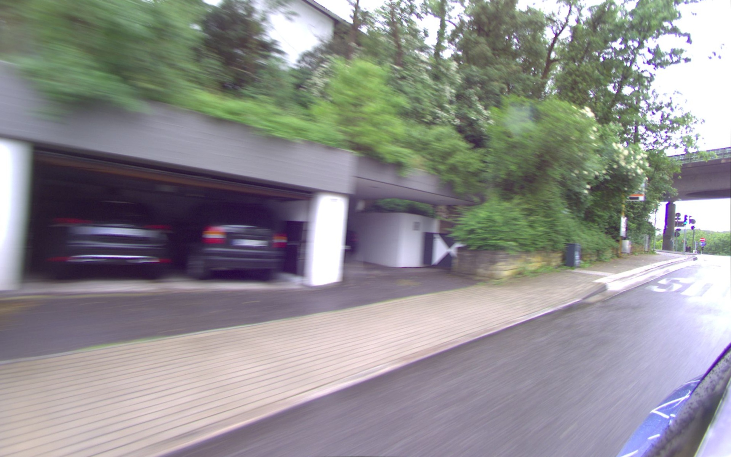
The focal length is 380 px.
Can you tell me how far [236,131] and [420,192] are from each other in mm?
6094

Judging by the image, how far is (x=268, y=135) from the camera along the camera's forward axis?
6.74 meters

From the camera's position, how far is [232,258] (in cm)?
741

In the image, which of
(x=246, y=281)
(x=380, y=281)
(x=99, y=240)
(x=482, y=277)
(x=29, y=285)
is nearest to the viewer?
(x=29, y=285)

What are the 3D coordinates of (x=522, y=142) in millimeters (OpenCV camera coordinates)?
(4295, -2087, 10011)

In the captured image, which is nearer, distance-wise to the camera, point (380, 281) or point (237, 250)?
point (237, 250)

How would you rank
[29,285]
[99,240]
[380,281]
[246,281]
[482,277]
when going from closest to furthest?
[29,285]
[99,240]
[246,281]
[380,281]
[482,277]

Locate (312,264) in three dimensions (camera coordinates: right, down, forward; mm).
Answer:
(-1001, 796, 7821)

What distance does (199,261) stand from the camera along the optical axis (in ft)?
24.5

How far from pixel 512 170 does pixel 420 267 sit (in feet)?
12.6

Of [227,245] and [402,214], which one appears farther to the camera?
[402,214]

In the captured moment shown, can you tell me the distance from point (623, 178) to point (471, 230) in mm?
9185

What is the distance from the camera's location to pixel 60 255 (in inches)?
230

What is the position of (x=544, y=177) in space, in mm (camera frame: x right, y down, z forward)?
(5113, -1253, 10529)

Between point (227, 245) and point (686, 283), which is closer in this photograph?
point (227, 245)

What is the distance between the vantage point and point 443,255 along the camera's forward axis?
12.2 m

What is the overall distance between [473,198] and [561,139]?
9.32 feet

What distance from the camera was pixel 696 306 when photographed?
7.51 metres

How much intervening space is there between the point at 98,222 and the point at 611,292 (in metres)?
10.8

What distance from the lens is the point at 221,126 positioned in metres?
6.28

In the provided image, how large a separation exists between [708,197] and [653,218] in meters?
27.9

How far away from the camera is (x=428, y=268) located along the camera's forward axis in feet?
37.9

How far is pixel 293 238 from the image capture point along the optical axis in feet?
28.7
